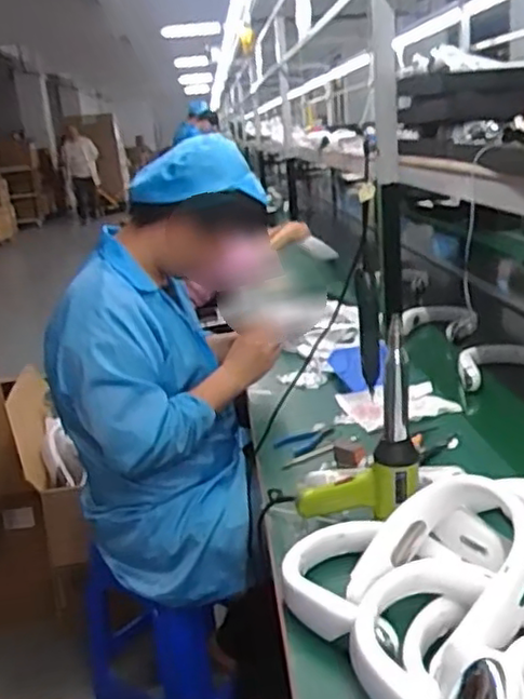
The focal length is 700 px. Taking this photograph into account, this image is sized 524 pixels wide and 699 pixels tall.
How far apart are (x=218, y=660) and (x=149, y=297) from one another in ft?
2.855

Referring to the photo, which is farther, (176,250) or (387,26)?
(387,26)

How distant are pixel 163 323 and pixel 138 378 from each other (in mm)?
136

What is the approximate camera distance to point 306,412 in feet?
4.905

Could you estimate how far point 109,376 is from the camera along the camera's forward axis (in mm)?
1122

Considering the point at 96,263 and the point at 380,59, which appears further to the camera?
the point at 380,59

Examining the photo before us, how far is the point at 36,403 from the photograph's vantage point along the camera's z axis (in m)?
1.878

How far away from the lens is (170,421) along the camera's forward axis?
117.5cm

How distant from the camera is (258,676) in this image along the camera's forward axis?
1.554 meters

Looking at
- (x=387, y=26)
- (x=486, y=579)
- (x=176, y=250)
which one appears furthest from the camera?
(x=387, y=26)

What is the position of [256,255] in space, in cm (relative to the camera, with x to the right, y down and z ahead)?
(-1.5, -27.2, 204.7)

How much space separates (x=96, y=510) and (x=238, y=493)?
0.269 metres

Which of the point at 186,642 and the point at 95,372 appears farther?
the point at 186,642

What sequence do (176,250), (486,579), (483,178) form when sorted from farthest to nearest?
(176,250), (483,178), (486,579)

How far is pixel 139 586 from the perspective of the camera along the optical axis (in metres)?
1.336

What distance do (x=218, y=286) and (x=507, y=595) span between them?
162.3 centimetres

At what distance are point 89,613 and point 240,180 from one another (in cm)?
109.9

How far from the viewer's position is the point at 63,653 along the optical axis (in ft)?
5.600

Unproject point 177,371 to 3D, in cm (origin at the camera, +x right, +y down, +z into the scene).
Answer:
(-15.0, 3.9, 126.0)

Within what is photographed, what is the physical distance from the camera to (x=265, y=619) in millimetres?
1544

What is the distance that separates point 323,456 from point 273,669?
2.073 feet

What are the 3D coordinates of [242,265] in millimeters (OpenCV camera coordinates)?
(-57, -248, 2088)

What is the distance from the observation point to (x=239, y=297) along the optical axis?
7.340ft
